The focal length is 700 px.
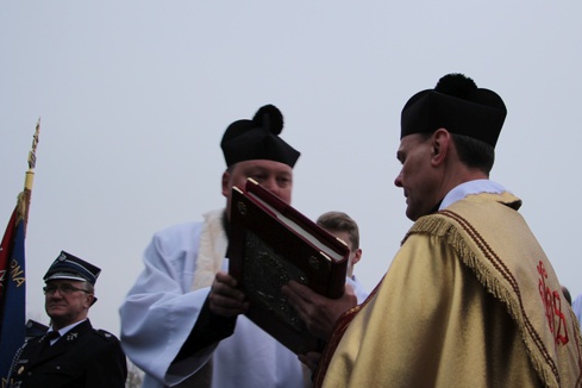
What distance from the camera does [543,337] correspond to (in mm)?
1920

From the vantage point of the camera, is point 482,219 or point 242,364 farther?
point 242,364

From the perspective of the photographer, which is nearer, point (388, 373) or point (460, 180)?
point (388, 373)

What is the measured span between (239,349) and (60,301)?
295cm

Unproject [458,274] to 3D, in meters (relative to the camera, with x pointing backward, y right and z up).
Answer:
(-1.99, 0.48, -0.23)

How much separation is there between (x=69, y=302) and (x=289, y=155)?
9.71 feet

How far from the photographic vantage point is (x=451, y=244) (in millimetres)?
2035

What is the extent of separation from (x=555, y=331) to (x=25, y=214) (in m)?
5.53

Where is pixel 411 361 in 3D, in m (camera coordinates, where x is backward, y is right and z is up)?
(-1.90, 0.33, -0.46)

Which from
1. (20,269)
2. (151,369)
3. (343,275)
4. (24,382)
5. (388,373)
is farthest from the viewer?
(20,269)

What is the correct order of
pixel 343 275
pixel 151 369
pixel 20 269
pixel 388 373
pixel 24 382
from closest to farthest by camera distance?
1. pixel 388 373
2. pixel 343 275
3. pixel 151 369
4. pixel 24 382
5. pixel 20 269

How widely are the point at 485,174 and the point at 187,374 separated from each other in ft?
4.79

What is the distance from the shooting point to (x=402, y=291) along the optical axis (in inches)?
78.6

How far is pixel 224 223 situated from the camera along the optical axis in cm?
340

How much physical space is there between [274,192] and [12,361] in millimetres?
3623

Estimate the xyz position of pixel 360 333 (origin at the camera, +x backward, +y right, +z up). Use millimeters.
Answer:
(-2003, 200, -403)

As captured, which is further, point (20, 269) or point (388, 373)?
point (20, 269)

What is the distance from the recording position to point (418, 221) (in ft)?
7.20

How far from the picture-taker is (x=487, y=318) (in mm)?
1995

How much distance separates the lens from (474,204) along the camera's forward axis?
2.20 m

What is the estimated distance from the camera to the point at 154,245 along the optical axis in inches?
132

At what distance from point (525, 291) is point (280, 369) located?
1463mm

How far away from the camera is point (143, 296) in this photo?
120 inches
